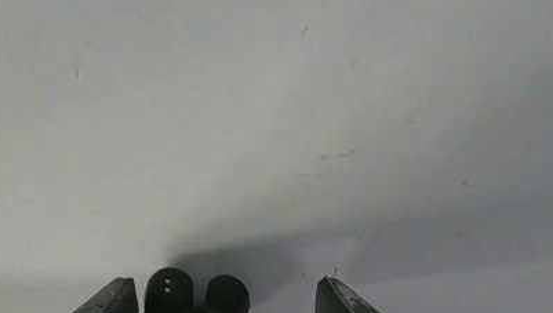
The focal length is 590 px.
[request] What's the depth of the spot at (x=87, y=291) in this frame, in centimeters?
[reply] approx. 15.8 cm
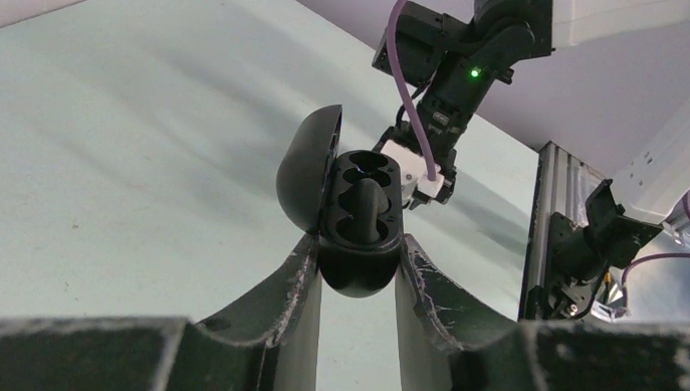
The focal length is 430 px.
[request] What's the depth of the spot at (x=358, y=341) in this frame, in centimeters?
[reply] approx. 43.4 cm
